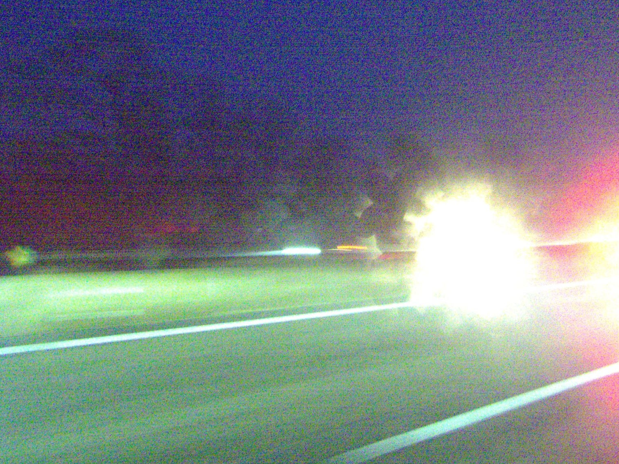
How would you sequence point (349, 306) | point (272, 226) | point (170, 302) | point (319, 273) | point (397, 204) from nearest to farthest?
1. point (170, 302)
2. point (349, 306)
3. point (319, 273)
4. point (272, 226)
5. point (397, 204)

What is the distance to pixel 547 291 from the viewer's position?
8557 millimetres

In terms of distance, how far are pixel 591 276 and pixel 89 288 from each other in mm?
10272

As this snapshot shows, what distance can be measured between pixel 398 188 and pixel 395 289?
59317mm

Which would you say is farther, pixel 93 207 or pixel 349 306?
pixel 93 207

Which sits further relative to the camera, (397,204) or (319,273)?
(397,204)

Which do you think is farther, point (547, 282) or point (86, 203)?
point (86, 203)

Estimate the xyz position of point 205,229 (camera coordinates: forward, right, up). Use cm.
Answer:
(3859, -970, 25)

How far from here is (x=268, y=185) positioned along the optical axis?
60163mm

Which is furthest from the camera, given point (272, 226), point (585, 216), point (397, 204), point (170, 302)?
point (397, 204)

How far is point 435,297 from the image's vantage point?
832 centimetres

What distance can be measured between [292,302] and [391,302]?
1976mm

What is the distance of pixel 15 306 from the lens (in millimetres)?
5861

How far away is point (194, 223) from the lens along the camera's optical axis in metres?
38.3

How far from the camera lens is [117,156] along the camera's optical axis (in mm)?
50103

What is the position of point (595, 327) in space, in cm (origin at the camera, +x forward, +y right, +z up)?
(559, 418, -134)

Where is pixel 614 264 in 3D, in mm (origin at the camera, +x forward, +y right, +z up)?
(8362, 6699, -686)

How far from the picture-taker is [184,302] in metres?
6.85

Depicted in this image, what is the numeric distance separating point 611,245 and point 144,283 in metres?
9.48

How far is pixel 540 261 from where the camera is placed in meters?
11.7

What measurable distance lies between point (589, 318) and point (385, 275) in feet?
12.9

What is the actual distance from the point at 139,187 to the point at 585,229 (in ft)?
121

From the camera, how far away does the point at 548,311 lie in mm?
6576
